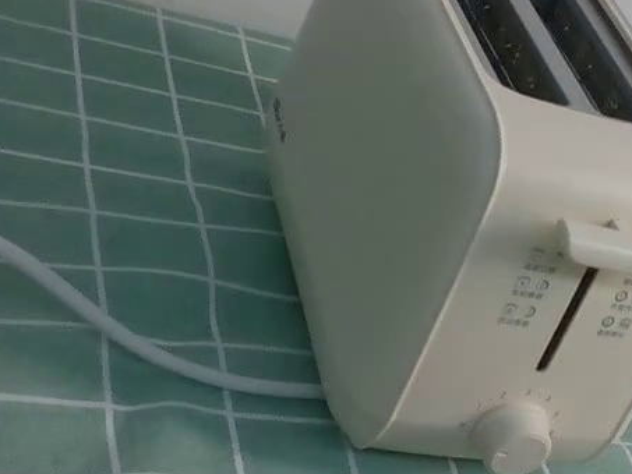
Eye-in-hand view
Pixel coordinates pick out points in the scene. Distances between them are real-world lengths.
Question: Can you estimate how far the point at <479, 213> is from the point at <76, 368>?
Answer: About 16.7 cm

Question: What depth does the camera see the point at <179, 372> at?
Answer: About 51.1 cm

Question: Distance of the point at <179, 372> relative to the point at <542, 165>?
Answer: About 17.5 cm

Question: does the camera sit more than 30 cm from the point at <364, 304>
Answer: Yes

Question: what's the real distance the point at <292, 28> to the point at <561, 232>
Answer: About 38.7 cm

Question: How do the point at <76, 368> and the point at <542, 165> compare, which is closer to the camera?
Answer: The point at <542, 165>

